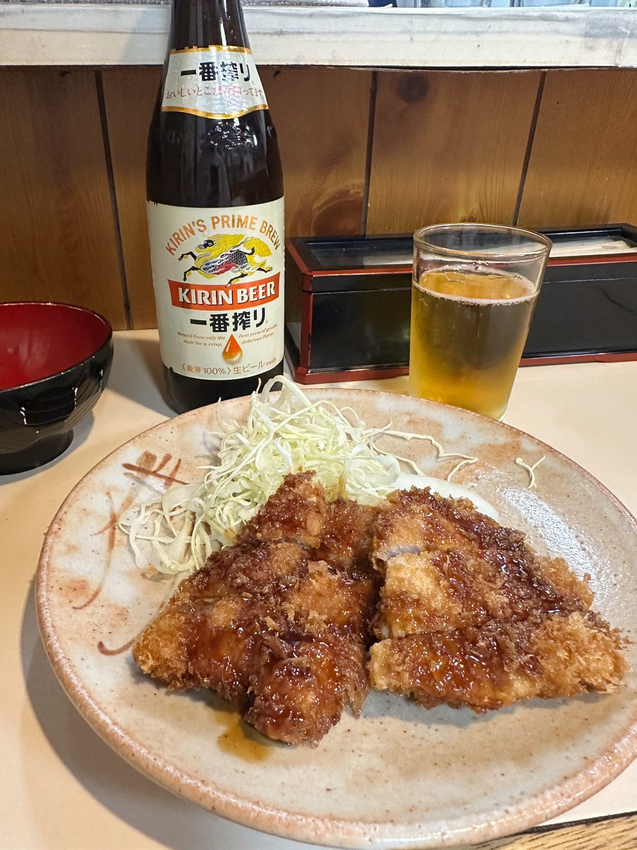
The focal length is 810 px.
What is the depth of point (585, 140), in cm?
51.8
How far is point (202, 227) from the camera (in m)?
0.385
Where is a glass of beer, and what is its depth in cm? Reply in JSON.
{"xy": [472, 312], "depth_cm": 41.4}
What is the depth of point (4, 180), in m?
0.465
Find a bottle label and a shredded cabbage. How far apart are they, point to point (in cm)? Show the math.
Bottle label: pixel (219, 288), depth ≈ 39.9 cm
Shredded cabbage: pixel (260, 475), depth ≈ 37.9 cm
Offset in the image plane ≈ 9.3 cm
Depth offset = 39.9 − 37.9 = 2.0 cm
Straight-line distance = √(offset in the image plane² + depth offset²) = √(9.3² + 2.0²) = 9.5 cm
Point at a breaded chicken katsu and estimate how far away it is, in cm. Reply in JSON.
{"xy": [385, 591], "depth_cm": 29.6}
